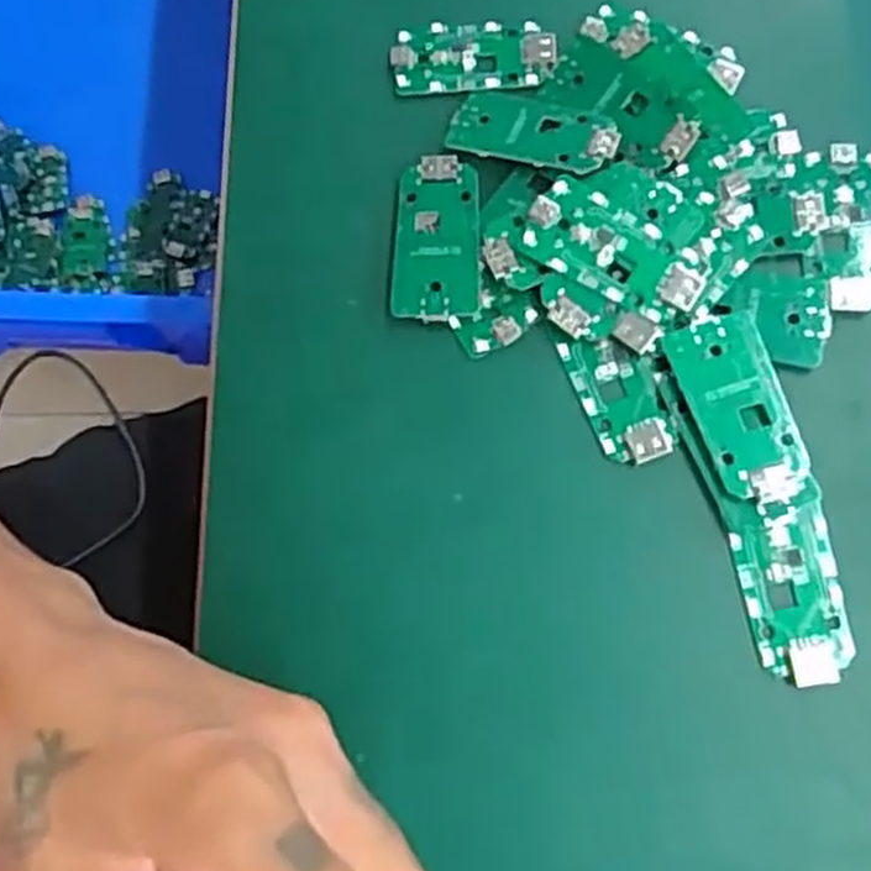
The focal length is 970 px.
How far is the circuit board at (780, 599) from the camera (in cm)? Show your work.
Edges: (769, 505), (811, 689)
True span ≈ 6.1 cm
Span in pixels = √((811 - 769)² + (689 - 505)²) = 189 px
Depth = focal length · true span / span in pixels = 970 · 6.1 / 189 = 31.3 cm
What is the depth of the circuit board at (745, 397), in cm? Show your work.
Edges: (697, 318), (782, 504)
True span ≈ 6.9 cm
Span in pixels = √((782 - 697)² + (504 - 318)²) = 205 px
Depth = focal length · true span / span in pixels = 970 · 6.9 / 205 = 32.6 cm
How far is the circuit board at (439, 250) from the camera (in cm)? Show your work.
Edges: (434, 153), (434, 324)
True span ≈ 6.3 cm
Span in pixels = 324 - 153 = 171 px
Depth = focal length · true span / span in pixels = 970 · 6.3 / 171 = 35.7 cm
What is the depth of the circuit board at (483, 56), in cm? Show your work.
Edges: (388, 62), (558, 53)
True span ≈ 6.8 cm
Span in pixels = √((558 - 388)² + (62 - 53)²) = 170 px
Depth = focal length · true span / span in pixels = 970 · 6.8 / 170 = 38.8 cm
